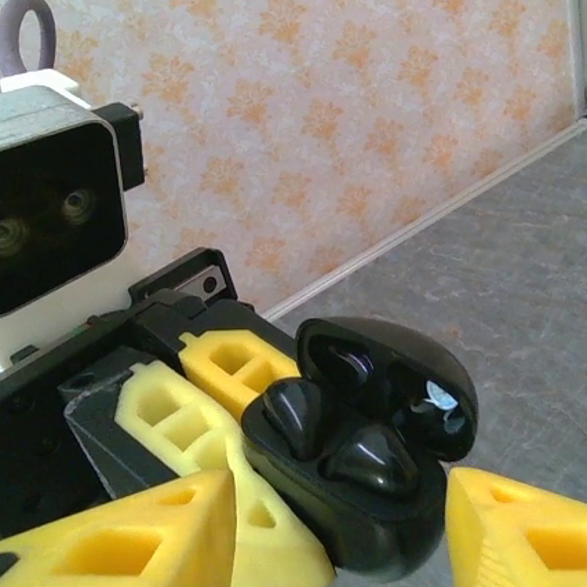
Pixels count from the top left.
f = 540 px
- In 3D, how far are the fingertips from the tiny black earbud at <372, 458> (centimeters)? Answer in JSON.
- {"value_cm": 1.2}
